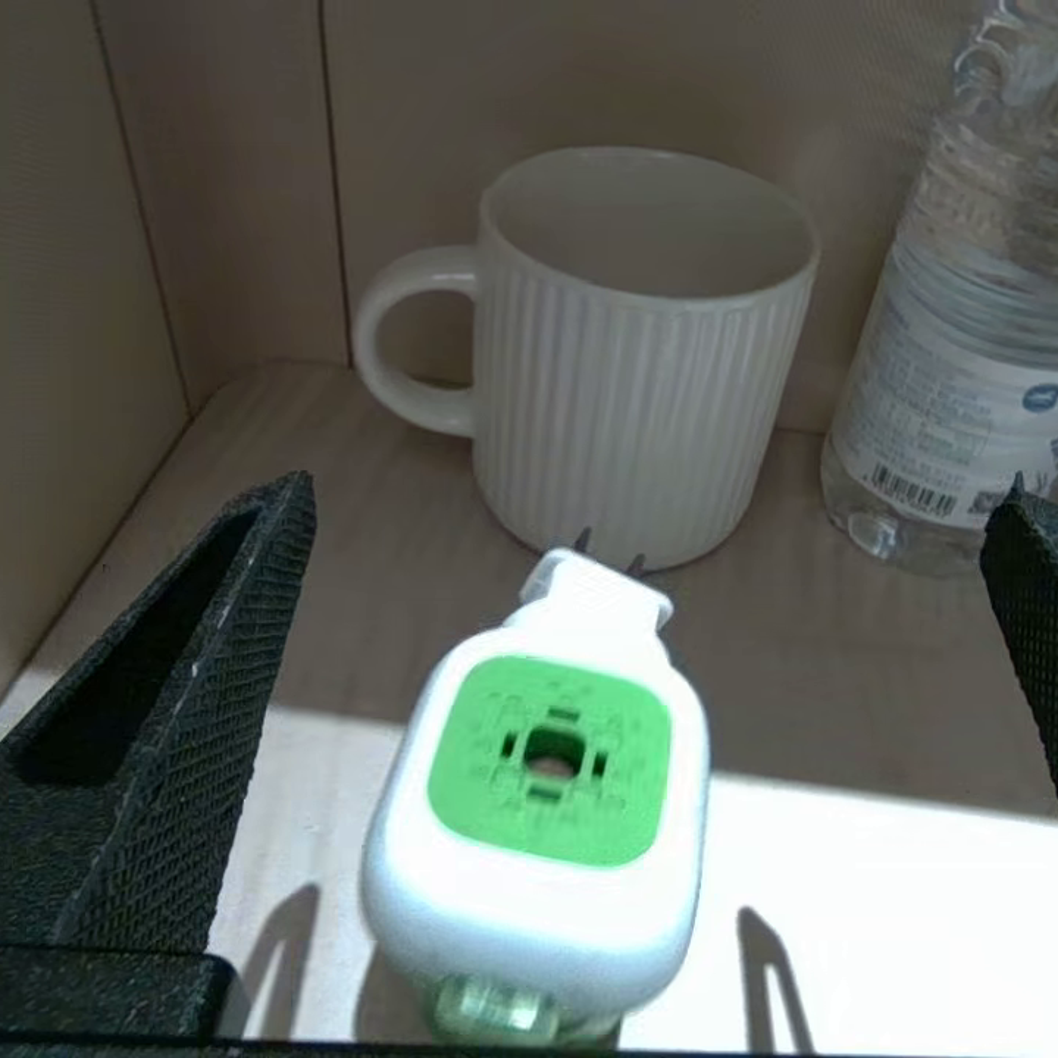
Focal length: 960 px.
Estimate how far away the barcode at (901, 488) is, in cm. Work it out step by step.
True span ≈ 2.6 cm
Edge pixels: (871, 475), (950, 510)
Span in pixels = √((950 − 871)² + (510 − 475)²) = 86 px
Distance = focal length × true span ÷ span in pixels = 960 × 2.6 ÷ 86 = 29.0 cm
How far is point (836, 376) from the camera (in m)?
0.337
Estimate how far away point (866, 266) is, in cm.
31.1
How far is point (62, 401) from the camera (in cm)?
25.2
